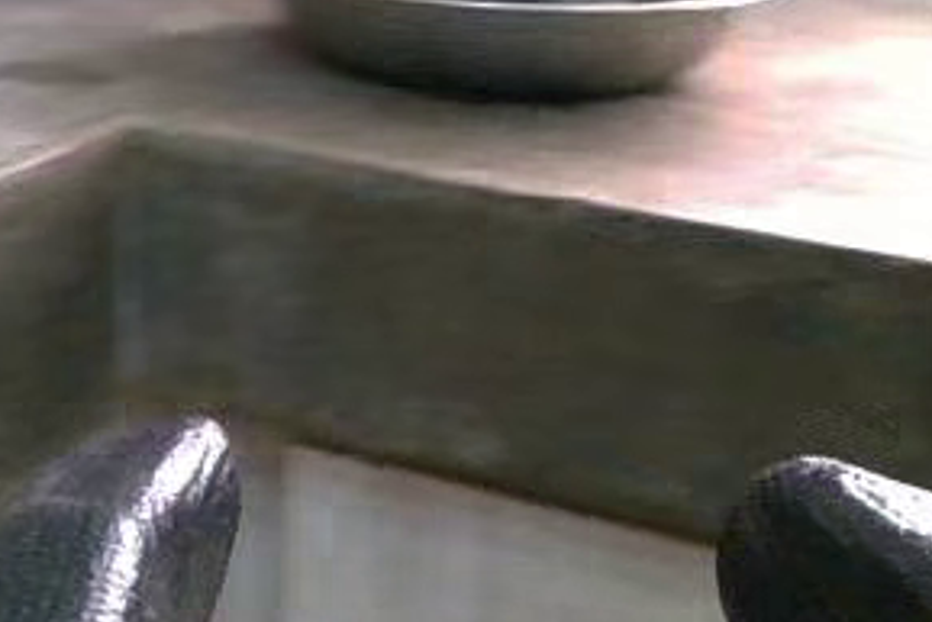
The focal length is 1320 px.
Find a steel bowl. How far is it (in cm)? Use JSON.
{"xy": [653, 37], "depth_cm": 36.1}
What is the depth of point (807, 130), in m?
0.378
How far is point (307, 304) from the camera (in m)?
0.335
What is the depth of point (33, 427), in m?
0.325
